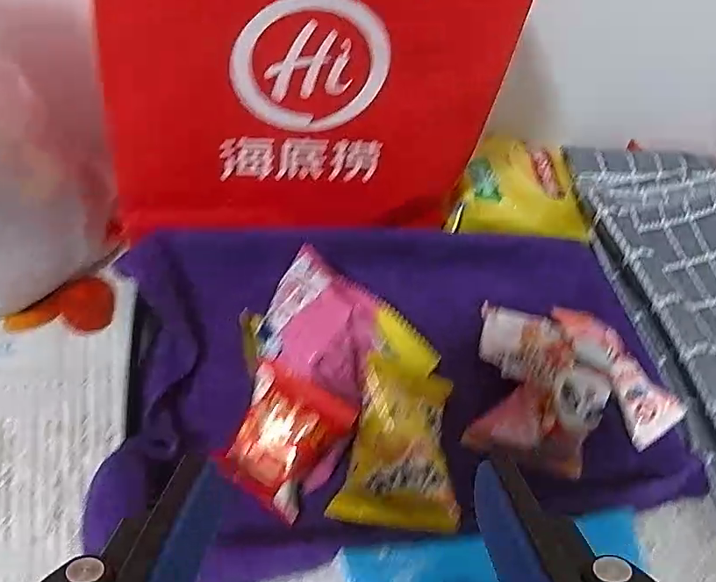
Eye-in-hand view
depth reading for the point at (5, 89) (cm) = 24.2
depth to the point at (399, 266) (cm) = 37.7
measured depth of the point at (55, 261) (cm) = 31.0
camera range to the point at (243, 204) (cm) = 33.8
